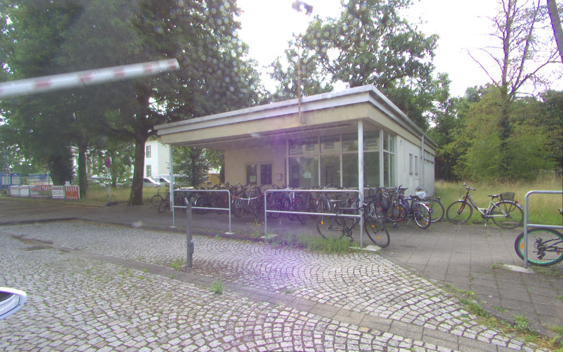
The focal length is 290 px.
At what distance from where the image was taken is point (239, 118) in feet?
34.5

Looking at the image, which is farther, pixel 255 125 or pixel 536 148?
pixel 536 148

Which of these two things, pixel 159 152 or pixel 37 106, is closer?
pixel 37 106

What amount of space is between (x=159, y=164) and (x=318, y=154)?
51267 millimetres

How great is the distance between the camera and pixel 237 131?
35.0 ft

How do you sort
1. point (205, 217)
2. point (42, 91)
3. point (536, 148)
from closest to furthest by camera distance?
point (42, 91)
point (205, 217)
point (536, 148)

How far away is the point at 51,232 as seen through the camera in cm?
985

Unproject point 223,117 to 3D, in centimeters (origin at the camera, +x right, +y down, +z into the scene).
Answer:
(-219, -230, 1078)

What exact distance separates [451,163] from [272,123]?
38176 mm

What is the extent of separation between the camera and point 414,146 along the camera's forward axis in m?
14.6

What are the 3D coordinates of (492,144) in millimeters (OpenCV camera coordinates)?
(18866, -3165, 25739)

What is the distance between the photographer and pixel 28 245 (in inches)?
311

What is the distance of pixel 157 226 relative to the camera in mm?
9442

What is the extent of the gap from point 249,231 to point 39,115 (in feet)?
55.7

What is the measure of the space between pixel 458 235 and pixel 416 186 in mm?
8771

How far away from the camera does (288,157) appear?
11918mm

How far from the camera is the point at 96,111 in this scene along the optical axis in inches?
538

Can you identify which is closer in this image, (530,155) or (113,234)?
(113,234)

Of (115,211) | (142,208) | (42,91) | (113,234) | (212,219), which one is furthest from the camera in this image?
(142,208)

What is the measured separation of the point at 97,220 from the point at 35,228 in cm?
195

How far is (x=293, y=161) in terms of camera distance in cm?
1181

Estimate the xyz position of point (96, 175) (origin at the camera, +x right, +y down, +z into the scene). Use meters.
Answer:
(-31.47, -0.95, 48.90)

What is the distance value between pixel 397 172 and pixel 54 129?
26388 millimetres
